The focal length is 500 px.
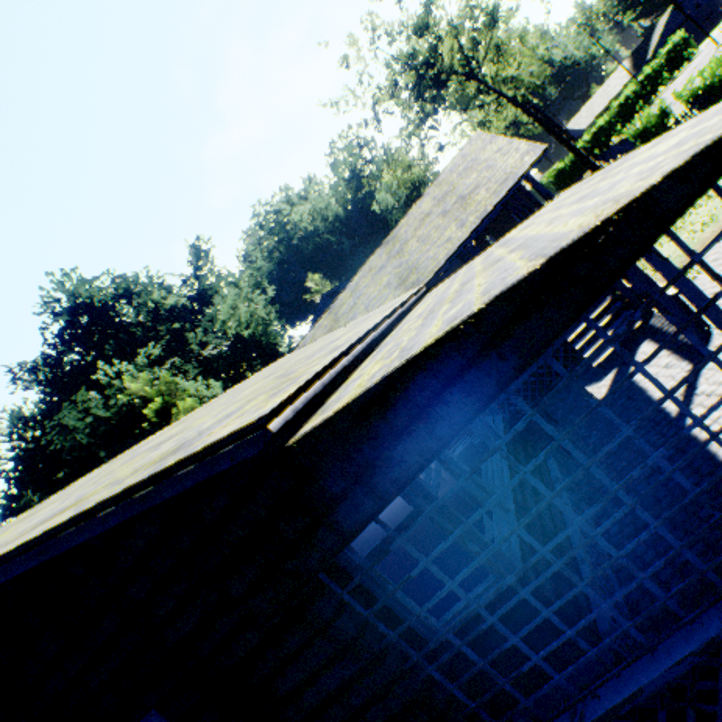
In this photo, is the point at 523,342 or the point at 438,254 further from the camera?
the point at 438,254

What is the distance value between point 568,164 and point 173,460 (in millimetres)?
63702

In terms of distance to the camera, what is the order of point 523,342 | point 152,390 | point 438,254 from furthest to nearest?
point 152,390 > point 438,254 > point 523,342

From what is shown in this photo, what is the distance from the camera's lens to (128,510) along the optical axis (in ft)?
12.2

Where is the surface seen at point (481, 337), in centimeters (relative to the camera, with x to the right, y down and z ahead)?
(71, -14, 289)

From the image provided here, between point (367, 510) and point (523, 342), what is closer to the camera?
point (523, 342)

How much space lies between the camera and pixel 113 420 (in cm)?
3808

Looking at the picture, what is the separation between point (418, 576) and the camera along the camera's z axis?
29.3 feet

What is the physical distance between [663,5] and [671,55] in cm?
2936

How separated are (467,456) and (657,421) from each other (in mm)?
3197

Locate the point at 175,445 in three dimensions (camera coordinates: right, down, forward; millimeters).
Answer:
(-1776, 809, 5026)

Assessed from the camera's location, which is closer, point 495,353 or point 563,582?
point 495,353

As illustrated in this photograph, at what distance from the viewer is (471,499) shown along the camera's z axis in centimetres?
944

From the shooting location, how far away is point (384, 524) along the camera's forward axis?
3.97m

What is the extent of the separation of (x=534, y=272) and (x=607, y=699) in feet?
11.3

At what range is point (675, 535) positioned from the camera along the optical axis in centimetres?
583

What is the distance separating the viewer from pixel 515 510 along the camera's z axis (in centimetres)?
534

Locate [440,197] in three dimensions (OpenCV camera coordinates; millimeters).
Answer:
(2584, -5260, 15740)

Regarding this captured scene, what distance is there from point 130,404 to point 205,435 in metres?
37.2

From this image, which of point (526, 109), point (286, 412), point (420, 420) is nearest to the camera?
point (420, 420)

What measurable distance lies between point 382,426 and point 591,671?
3.44 meters

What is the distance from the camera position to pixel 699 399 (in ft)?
24.1

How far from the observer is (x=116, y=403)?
39846 mm
